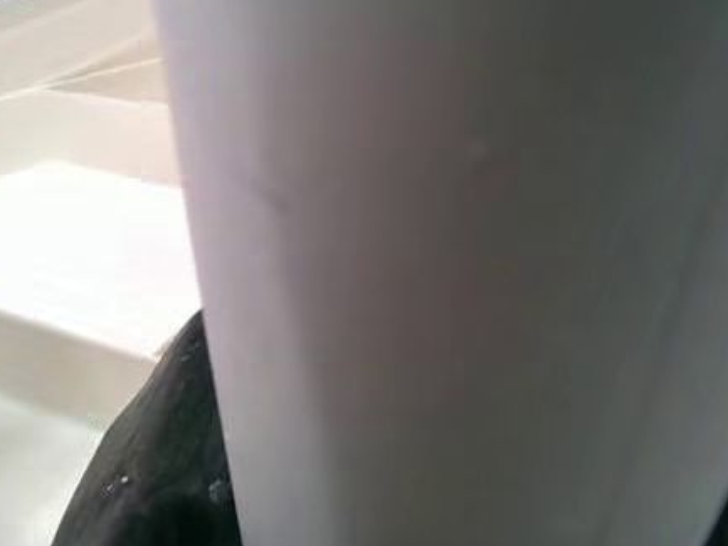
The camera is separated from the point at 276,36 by 5.1 cm.
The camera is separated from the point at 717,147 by 4.9 cm.
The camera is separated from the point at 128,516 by 5.9 cm.
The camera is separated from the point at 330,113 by 5.1 cm.
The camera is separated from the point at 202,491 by 6.1 cm.
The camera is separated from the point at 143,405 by 6.8 cm.
